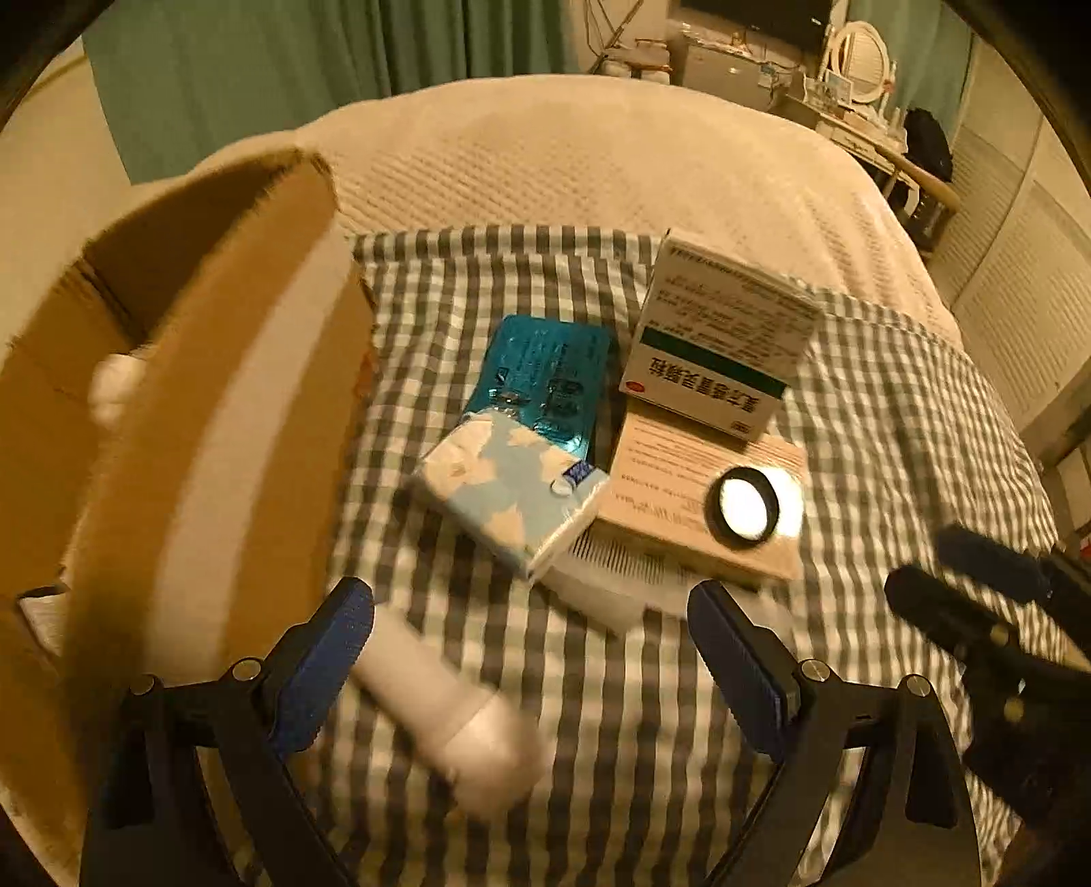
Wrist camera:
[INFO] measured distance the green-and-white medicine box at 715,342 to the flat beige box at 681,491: 6.7 centimetres
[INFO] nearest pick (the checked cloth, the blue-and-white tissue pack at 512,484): the blue-and-white tissue pack
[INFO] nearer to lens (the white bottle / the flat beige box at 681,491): the white bottle
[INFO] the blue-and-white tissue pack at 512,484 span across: 5.0 centimetres
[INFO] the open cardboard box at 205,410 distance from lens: 8.9 centimetres
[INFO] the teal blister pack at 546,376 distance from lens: 22.9 centimetres
